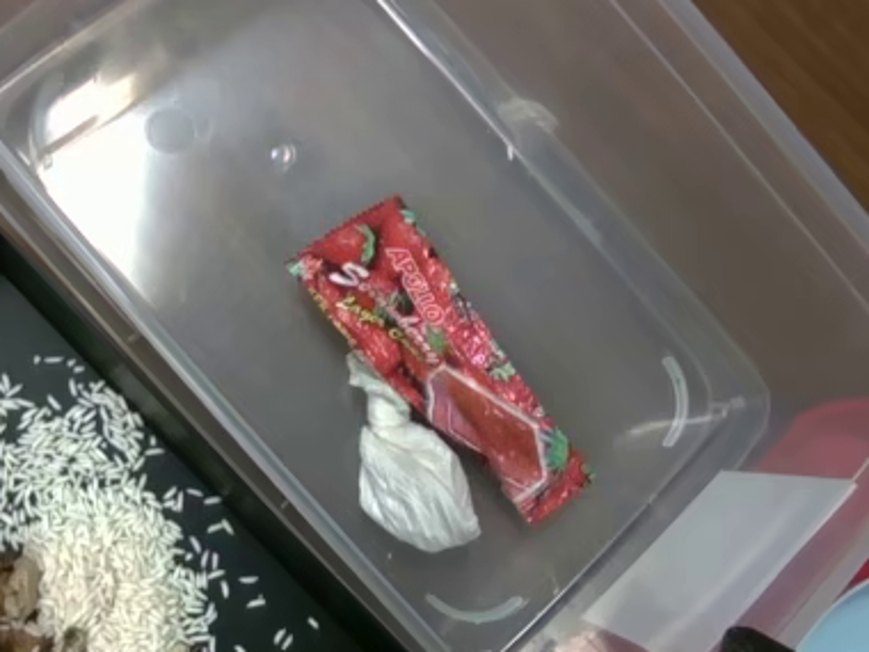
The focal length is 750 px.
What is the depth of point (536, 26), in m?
0.278
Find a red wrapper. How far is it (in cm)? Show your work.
Position in the image: (373, 275)
Edge pixels: (340, 228), (556, 506)
Size in the image = sqrt((556 - 340)^2 + (506 - 228)^2) = 352 px
Physical size: about 13.4 cm
Depth = focal length * physical size / size in the image = 750 * 13.4 / 352 = 28.6 cm
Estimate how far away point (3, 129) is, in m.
0.282
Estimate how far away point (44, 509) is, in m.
0.265
